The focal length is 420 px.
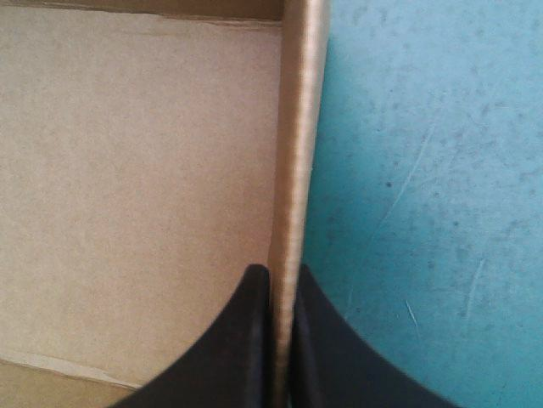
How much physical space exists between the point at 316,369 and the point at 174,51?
0.501 ft

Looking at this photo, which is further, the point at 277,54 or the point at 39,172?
the point at 39,172

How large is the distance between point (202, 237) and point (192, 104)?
0.06 m

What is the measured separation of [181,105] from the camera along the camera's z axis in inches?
7.36

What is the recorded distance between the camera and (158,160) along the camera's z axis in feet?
0.63

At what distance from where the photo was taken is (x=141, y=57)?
0.19m

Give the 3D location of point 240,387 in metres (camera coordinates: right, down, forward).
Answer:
(-0.005, 0.031, 0.064)

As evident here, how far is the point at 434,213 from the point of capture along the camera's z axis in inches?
6.99

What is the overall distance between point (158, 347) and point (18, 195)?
0.10 meters

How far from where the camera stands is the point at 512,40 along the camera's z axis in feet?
0.55

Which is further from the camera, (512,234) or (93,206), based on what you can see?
(93,206)

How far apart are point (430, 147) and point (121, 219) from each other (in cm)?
14.3

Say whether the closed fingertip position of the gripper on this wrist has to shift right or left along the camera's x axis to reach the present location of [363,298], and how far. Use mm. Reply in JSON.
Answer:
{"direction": "right", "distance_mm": 40}

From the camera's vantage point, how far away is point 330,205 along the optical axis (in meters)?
0.19

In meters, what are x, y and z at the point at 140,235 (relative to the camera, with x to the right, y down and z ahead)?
(-0.061, 0.024, 0.198)

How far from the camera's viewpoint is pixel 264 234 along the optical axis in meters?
0.19

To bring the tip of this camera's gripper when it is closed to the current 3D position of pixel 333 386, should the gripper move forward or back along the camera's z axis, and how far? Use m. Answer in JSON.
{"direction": "back", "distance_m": 0.058}

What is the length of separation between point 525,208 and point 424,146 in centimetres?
4.6

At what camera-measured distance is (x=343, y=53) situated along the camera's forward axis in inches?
7.10

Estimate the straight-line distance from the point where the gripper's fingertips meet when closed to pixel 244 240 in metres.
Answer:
0.07

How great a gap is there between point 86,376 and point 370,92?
19.2 centimetres

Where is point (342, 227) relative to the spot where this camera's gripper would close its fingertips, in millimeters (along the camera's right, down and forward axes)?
(31, -13, 64)

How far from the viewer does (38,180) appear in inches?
8.00

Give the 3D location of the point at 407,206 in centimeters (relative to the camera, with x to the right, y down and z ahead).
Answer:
(5.9, 1.0, 18.0)

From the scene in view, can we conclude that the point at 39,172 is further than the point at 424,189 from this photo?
Yes
